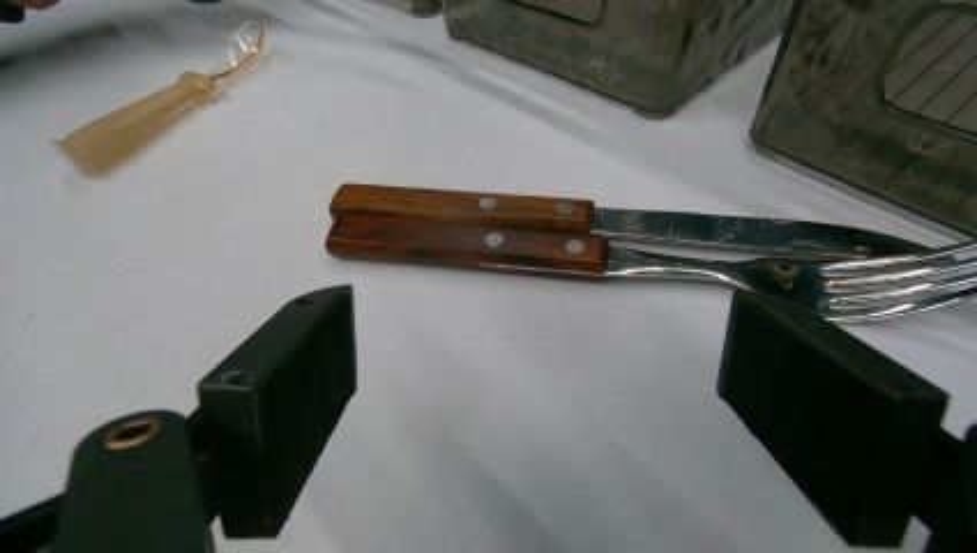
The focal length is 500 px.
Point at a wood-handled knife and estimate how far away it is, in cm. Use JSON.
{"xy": [462, 208], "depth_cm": 17.7}
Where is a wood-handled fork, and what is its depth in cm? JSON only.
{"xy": [462, 247], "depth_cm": 16.8}
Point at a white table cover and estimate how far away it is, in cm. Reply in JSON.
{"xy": [517, 459], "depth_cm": 12.8}
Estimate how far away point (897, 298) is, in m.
0.14
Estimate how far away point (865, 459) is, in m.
0.06
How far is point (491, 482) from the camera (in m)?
0.12
